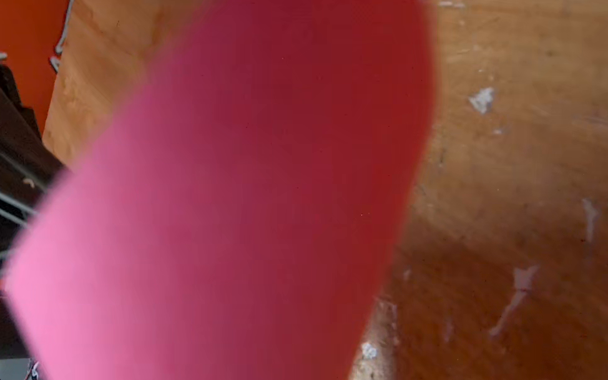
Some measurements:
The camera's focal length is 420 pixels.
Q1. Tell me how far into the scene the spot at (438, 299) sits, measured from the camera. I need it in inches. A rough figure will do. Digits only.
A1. 6

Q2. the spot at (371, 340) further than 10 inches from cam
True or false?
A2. false

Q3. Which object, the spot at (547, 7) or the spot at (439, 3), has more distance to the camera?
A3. spot at (439, 3)

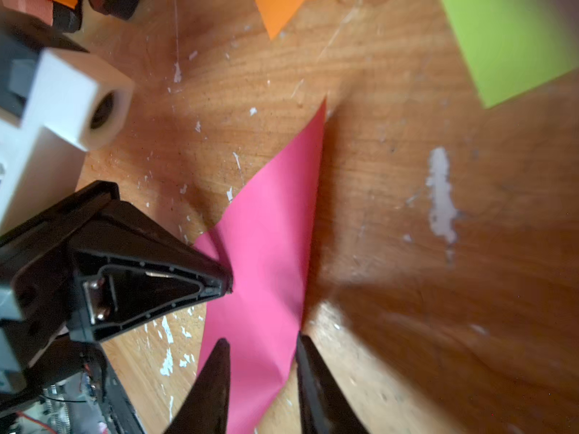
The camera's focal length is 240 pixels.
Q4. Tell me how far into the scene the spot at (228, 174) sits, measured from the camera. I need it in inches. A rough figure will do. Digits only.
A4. 6

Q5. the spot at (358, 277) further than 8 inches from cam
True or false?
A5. false

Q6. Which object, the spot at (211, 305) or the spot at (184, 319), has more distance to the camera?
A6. spot at (184, 319)

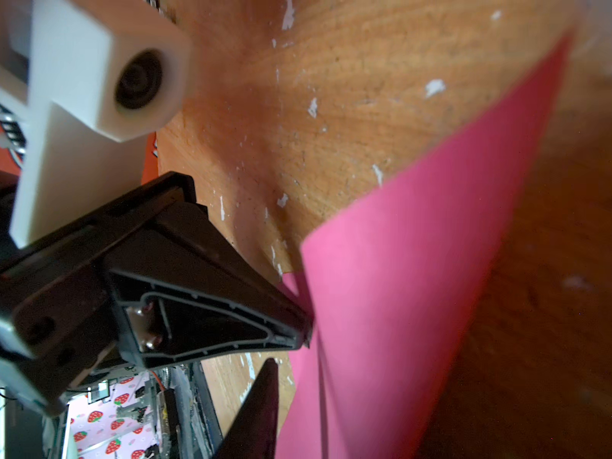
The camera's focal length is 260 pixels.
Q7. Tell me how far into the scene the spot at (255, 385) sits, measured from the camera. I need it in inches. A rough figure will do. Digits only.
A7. 3

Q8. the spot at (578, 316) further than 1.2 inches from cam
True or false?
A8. true

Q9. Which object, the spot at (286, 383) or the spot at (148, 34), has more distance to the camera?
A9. spot at (286, 383)

